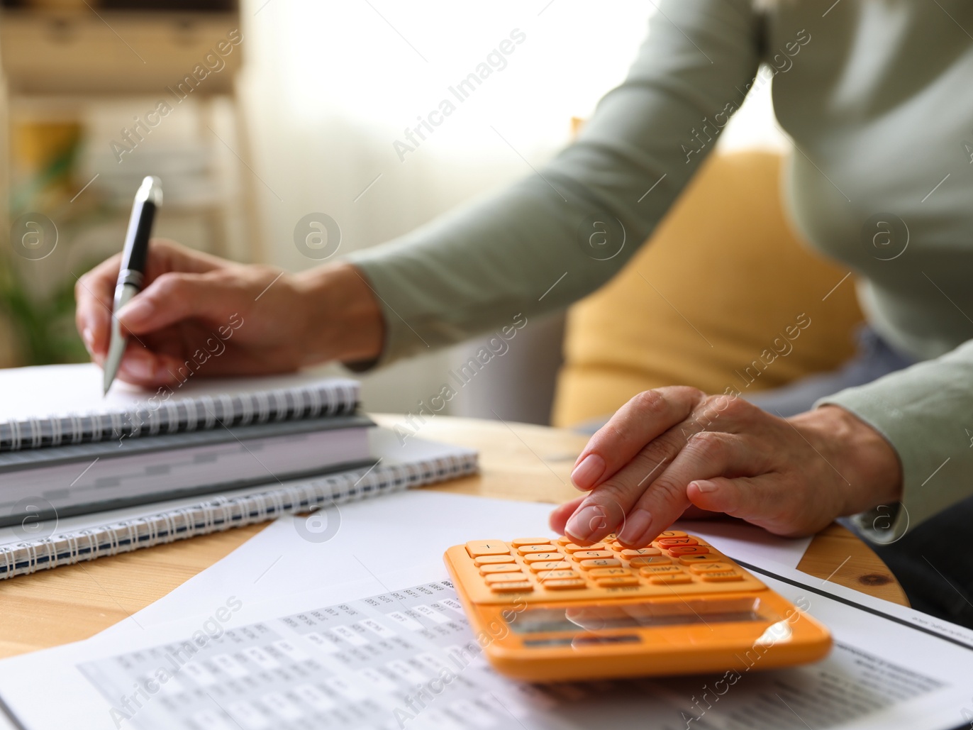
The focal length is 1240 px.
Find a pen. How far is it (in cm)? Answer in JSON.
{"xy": [133, 267], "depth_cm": 62.3}
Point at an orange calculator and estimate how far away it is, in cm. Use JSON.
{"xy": [624, 609], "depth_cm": 42.7}
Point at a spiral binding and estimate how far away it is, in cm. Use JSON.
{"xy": [147, 420], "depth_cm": 55.3}
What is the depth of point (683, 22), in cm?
76.2
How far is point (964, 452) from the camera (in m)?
0.542
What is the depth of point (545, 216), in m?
0.744
